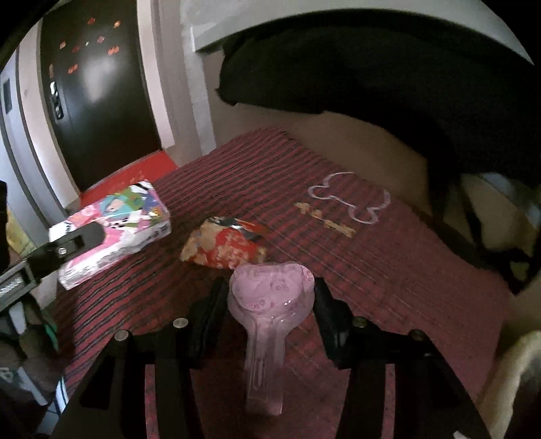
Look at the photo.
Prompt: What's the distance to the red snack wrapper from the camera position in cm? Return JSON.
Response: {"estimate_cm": 22.4}

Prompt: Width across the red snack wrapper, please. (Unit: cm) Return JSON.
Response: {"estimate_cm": 8.8}

